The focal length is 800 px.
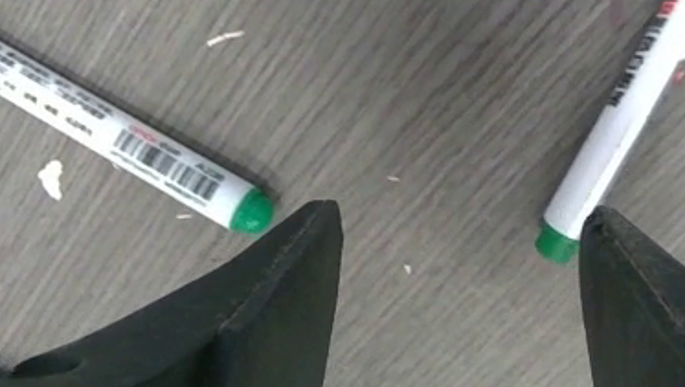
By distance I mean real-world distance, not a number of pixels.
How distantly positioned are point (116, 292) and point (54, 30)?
71mm

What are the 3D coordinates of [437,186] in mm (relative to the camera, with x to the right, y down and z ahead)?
(23, -2, 187)

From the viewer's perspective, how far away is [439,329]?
20.1cm

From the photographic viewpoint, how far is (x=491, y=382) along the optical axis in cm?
20.1

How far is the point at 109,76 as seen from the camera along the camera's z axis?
206mm

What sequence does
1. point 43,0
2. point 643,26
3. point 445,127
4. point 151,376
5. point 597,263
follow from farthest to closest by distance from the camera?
point 43,0
point 445,127
point 643,26
point 597,263
point 151,376

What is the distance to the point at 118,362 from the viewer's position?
82mm

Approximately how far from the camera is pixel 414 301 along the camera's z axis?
0.200 meters

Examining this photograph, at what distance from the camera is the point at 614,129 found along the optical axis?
159mm

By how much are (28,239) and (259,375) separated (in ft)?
0.502

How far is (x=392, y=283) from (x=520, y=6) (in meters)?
0.076

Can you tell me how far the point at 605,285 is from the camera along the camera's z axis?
0.119 metres

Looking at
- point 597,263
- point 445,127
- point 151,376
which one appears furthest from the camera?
point 445,127

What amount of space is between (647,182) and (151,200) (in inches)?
4.89

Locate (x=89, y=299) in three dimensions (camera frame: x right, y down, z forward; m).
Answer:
(-0.067, 0.028, 0.232)

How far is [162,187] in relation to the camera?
19.8cm

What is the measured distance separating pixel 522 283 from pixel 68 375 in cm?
13.1

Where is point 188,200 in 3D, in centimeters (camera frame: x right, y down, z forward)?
(-3.5, 0.1, 19.7)

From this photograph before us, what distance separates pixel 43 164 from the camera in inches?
8.71

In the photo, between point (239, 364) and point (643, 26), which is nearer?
point (239, 364)

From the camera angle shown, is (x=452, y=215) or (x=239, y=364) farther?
(x=452, y=215)

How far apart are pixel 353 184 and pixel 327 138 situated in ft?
0.042

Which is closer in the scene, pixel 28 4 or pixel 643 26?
pixel 643 26
